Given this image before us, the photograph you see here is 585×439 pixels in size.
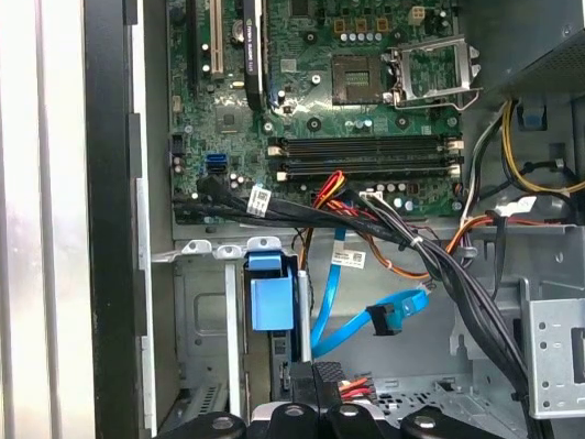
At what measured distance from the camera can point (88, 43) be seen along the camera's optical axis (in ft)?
0.671

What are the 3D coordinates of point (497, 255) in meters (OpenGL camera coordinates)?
(0.139, -0.025, -0.298)

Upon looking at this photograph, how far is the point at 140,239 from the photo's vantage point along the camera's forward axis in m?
0.210

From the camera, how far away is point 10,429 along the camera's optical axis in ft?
1.215

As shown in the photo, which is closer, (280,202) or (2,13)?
(280,202)

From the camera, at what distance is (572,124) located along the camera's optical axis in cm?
38.9

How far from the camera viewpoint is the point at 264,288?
0.733ft

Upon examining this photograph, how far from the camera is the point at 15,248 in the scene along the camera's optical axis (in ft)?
1.222

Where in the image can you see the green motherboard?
(310, 77)

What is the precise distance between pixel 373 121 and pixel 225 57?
13.5 cm

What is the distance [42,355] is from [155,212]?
0.606 ft

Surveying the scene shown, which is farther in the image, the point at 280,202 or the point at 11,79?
the point at 11,79

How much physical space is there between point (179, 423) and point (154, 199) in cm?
15.4

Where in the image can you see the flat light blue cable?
(361, 326)

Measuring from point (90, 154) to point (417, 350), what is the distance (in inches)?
12.20

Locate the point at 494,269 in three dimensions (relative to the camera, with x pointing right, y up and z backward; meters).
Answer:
(0.137, -0.034, -0.298)

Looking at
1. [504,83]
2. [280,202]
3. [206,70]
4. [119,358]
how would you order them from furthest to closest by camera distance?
[206,70] > [504,83] > [280,202] > [119,358]

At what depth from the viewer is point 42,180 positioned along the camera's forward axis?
14.77 inches

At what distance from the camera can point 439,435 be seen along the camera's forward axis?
10.5cm
